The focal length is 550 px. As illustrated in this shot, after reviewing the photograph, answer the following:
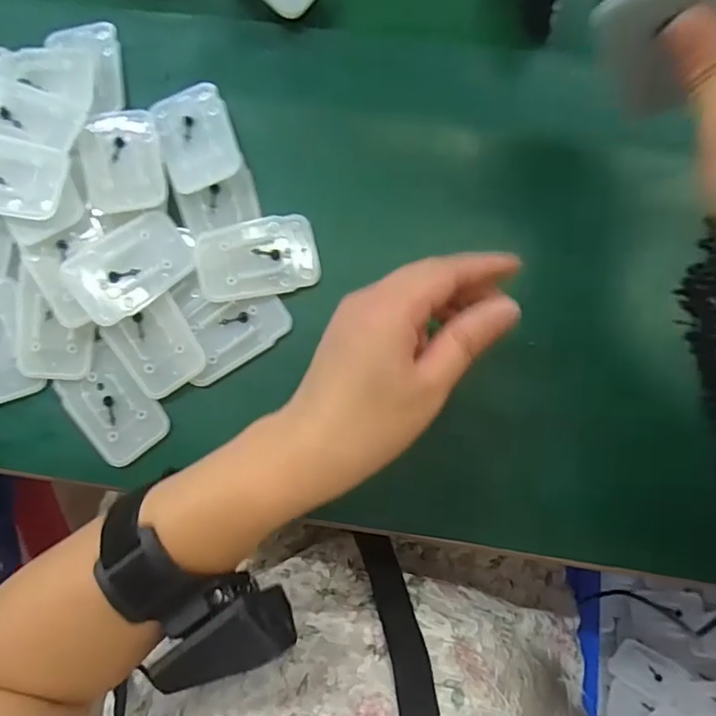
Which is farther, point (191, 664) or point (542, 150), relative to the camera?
point (542, 150)

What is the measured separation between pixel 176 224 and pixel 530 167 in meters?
0.238

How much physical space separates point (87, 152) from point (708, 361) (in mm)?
372

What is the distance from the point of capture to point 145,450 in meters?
0.311

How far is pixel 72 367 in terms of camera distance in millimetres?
311

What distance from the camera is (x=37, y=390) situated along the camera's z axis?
1.023 ft

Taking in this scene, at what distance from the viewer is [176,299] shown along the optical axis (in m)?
0.314

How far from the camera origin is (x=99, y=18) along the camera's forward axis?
340 millimetres

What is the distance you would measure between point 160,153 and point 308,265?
109mm

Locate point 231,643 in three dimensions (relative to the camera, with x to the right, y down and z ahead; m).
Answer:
(-0.056, 0.125, 0.232)

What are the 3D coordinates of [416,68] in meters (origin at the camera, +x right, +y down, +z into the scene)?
(0.037, -0.186, 0.366)

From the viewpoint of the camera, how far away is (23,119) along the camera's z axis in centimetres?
30.6

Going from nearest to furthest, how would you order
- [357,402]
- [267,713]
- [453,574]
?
[357,402] < [267,713] < [453,574]

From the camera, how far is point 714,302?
12.88 inches

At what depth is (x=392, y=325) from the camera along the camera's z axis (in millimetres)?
224

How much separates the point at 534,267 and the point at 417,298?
8.24 inches

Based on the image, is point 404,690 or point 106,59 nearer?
point 404,690

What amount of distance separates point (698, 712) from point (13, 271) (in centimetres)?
71.4

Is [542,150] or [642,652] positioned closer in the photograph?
[542,150]

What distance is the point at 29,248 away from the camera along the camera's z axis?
0.299 meters

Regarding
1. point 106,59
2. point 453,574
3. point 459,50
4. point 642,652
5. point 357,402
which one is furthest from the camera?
point 642,652

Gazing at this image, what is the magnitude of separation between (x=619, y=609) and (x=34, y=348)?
0.588 meters

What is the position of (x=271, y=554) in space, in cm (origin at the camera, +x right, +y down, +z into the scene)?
(-6.9, 15.5, 42.2)
